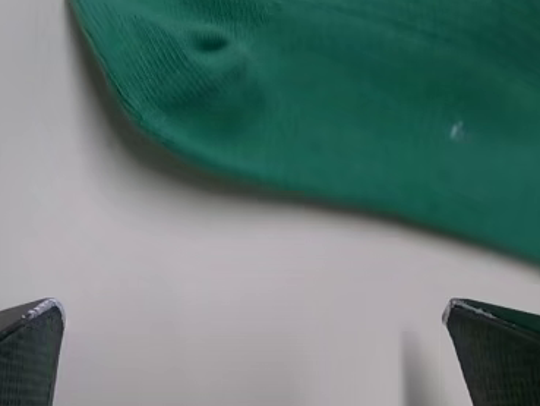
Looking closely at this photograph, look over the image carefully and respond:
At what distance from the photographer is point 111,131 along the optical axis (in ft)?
0.419

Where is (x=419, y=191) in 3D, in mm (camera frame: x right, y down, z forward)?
(35, -2, 142)

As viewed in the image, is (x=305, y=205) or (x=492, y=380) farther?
(x=305, y=205)

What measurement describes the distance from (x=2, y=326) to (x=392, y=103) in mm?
109

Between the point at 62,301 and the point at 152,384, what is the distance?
25 mm

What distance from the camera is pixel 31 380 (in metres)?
0.081

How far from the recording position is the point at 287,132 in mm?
135

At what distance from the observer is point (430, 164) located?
14.6 cm

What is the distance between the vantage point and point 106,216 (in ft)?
0.390

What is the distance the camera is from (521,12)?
0.163 meters

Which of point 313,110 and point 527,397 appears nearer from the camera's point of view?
point 527,397

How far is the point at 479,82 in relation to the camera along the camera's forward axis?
6.19 inches

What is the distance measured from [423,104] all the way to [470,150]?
0.016 metres

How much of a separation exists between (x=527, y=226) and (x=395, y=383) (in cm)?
5.5

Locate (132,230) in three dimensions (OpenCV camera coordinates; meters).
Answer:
(-0.029, 0.006, 0.119)

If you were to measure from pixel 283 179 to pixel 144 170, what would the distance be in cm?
3.1

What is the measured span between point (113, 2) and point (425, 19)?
0.261 ft

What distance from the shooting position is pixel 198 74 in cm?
12.7

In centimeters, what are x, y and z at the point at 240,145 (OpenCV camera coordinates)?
(-0.7, -1.2, 12.8)

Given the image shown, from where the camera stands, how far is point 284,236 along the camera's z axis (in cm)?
12.7
